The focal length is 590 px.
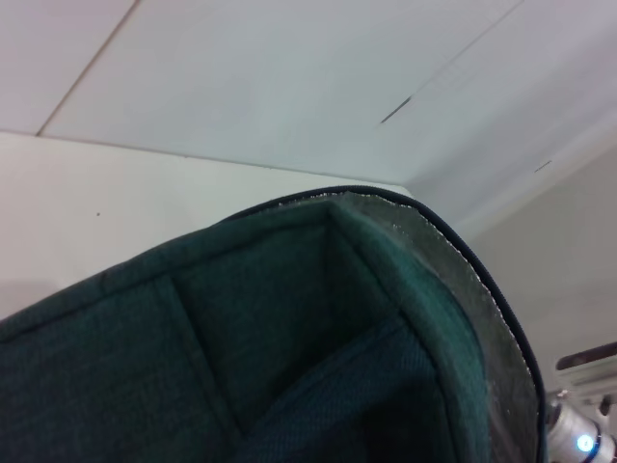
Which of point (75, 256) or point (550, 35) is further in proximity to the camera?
point (550, 35)

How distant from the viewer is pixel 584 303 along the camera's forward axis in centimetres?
143.6

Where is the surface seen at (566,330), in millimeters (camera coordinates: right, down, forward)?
(649, 238, 1460)

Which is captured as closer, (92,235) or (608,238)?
(92,235)

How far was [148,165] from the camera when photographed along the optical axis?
0.51 meters

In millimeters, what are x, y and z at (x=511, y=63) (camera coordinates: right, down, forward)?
(248, -203, 704)

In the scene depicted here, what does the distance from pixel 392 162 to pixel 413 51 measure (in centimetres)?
26.9

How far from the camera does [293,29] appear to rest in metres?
0.46

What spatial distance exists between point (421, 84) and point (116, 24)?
369 mm

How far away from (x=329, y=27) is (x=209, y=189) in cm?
18.6

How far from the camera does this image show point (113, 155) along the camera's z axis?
0.48 meters

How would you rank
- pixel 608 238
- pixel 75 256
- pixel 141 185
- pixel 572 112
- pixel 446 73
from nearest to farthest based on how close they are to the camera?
pixel 75 256 → pixel 141 185 → pixel 446 73 → pixel 572 112 → pixel 608 238

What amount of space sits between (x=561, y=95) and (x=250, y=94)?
58.3 centimetres

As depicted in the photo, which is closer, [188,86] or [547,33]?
[188,86]

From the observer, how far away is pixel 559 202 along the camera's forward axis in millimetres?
1437

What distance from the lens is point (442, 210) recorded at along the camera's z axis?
120.3cm

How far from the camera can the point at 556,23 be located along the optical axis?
66.2cm

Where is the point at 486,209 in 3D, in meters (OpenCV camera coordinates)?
(0.420, -0.056, 1.350)

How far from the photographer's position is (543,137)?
3.433 ft

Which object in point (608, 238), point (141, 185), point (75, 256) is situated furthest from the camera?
point (608, 238)

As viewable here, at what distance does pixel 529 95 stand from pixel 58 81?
65.5cm

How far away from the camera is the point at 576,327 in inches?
57.06

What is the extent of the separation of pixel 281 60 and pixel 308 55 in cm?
2.6
